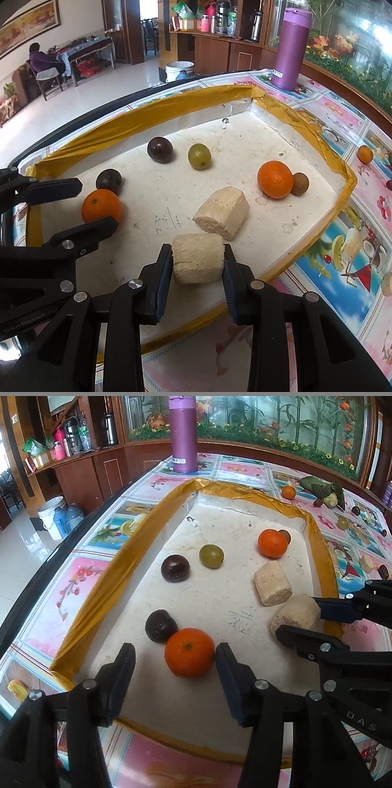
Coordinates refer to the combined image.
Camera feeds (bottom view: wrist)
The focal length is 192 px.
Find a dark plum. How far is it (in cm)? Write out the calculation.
Pixel: (160, 626)
Endpoints: (149, 638), (170, 616)
Apparent size = sqrt((170 - 149)**2 + (638 - 616)**2) = 30 px
Actual size ~ 2.3 cm
Depth = focal length * actual size / apparent size = 192 * 2.3 / 30 = 14.7 cm
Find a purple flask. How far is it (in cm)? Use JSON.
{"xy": [183, 433], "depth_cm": 31.5}
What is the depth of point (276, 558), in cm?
20.1
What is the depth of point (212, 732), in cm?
10.7
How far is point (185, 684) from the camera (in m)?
0.129
